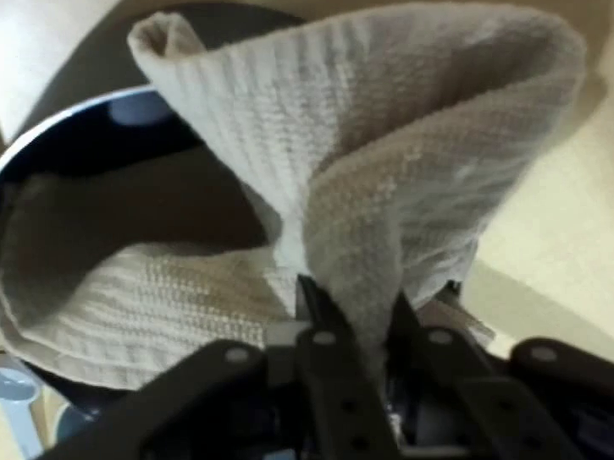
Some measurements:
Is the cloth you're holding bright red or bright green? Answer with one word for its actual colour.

Beige

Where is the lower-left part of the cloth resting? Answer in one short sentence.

It is resting in a dark, round container with a shiny rim.

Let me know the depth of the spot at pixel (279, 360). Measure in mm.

128 mm.

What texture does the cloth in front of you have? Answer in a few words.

Ribbed, waffle-like weave

